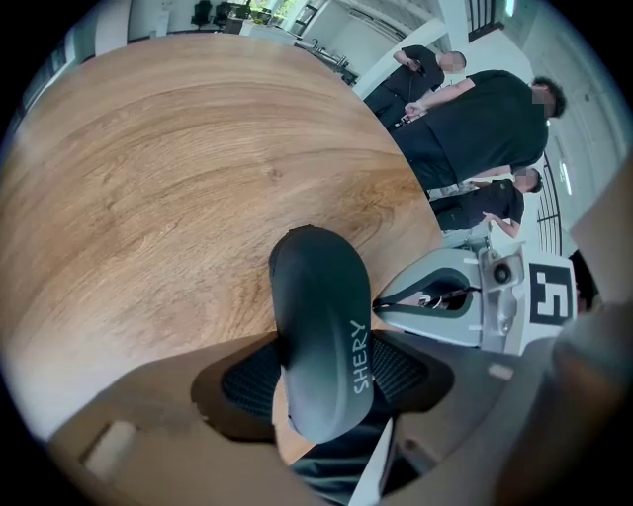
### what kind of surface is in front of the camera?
it's a light brown wooden tabletop with visible grain.

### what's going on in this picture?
a fisheye view shows a dark, rounded case with lettering on it on a wooden table by the gripper, with three people in dark shirts standing in the background.

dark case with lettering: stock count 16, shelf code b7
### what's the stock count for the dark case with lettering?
the stock count for the dark case is 16.

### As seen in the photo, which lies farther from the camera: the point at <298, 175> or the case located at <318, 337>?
The point at <298, 175>.

